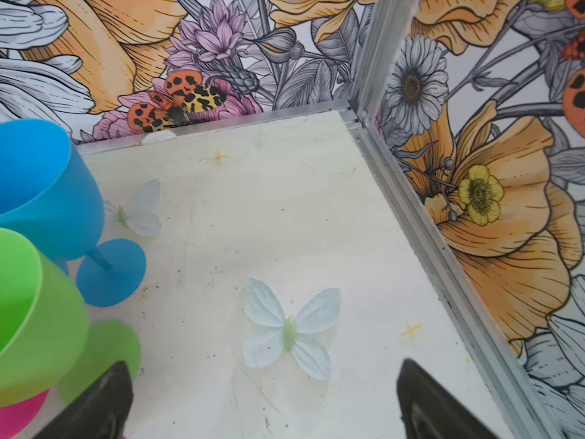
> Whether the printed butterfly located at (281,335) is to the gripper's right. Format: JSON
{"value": true}
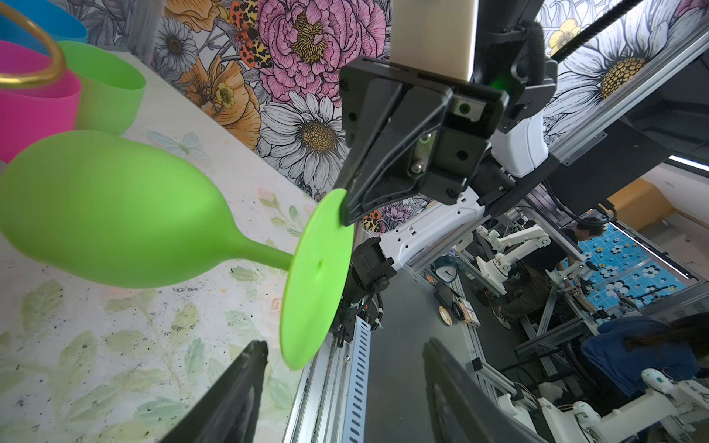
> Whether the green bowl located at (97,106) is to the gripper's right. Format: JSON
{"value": false}
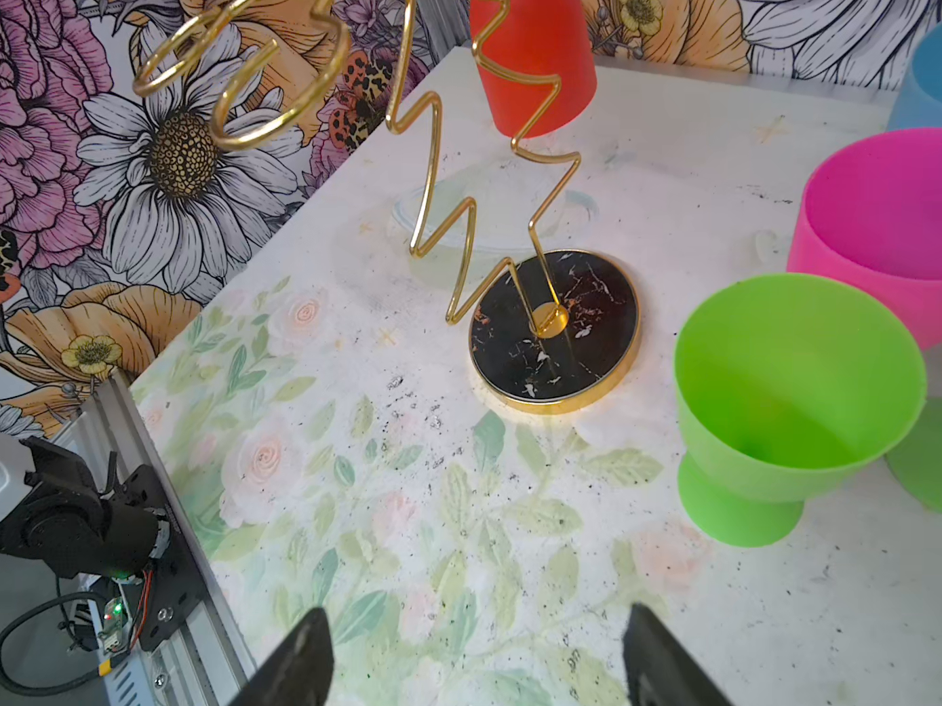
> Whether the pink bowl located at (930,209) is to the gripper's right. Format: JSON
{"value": true}
